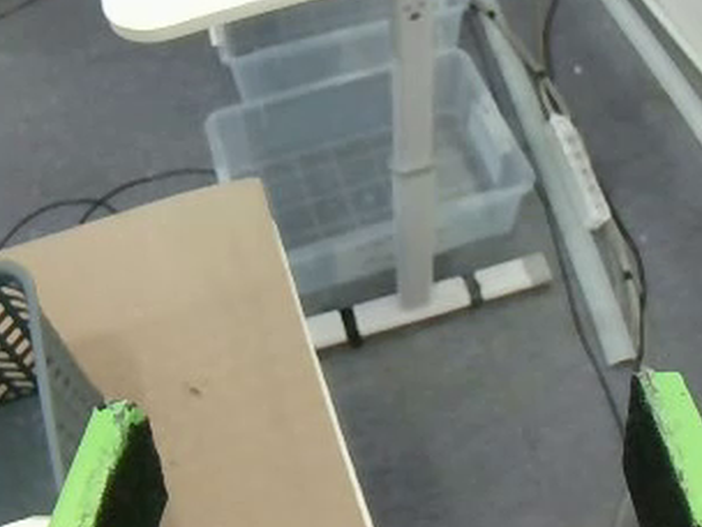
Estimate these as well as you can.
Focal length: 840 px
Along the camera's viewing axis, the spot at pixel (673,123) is 167 cm out.
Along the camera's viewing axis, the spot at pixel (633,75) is 173 cm out.
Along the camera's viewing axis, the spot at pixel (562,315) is 147 cm out.
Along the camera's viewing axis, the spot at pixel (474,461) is 136 cm out.
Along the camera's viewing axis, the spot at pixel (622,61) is 176 cm out.
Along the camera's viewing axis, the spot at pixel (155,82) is 187 cm out.
